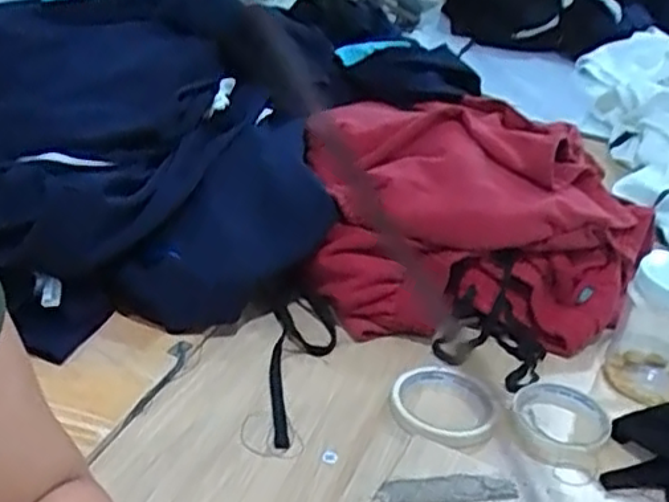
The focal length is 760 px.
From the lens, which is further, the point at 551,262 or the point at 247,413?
the point at 551,262

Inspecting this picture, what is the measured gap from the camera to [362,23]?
1012mm

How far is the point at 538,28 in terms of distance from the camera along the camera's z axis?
1.890m

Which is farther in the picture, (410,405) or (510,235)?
(510,235)

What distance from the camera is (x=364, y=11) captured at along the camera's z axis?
3.349 ft

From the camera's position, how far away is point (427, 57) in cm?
96.8

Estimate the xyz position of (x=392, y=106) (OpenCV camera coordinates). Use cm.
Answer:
(7.1, -17.6, 92.1)

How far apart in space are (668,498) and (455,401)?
190 mm

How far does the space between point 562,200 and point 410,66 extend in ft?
0.974

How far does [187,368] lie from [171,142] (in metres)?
0.231

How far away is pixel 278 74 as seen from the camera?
0.959 m

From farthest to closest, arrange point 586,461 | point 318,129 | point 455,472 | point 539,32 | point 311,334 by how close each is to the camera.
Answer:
point 539,32, point 318,129, point 311,334, point 586,461, point 455,472

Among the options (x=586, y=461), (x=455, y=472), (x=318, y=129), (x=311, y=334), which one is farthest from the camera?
(x=318, y=129)

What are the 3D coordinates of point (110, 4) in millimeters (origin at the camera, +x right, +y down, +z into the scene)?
(-256, -282, 877)

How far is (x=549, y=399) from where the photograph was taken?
0.703m

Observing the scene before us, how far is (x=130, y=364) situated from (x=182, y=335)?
5.7 cm

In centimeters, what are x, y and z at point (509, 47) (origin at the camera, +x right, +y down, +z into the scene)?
(42.8, -49.9, 184.7)

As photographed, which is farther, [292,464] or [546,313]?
[546,313]

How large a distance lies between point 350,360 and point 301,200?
0.165 m

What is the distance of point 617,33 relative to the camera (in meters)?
1.755

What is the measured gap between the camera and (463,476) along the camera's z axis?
0.539 meters

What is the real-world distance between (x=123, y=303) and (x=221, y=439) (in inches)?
6.94

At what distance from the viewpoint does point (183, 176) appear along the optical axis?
0.735 m
